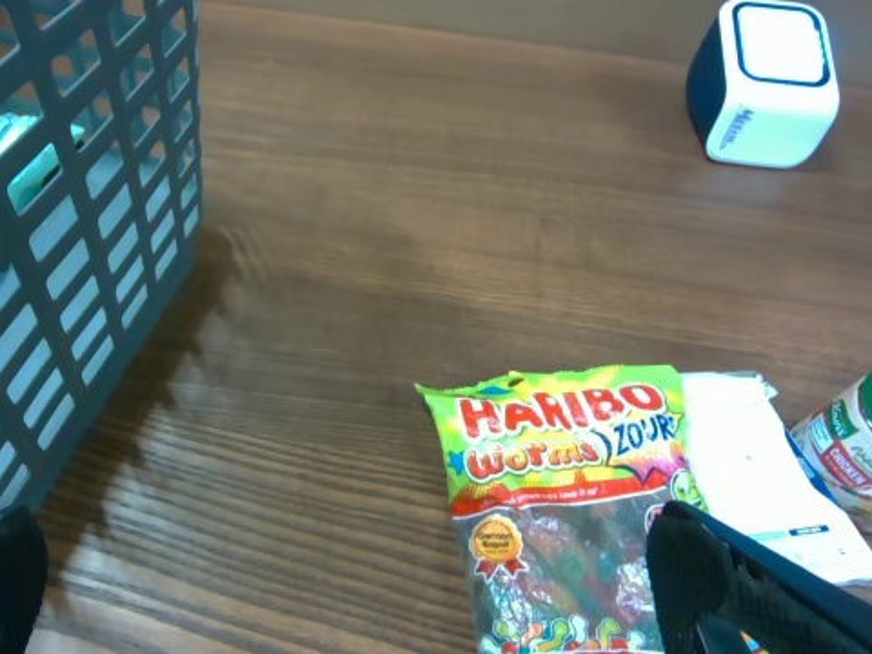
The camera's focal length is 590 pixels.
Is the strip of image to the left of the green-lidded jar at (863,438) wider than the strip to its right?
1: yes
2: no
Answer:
1
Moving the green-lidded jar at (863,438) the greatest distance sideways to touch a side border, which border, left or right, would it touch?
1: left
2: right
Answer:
1
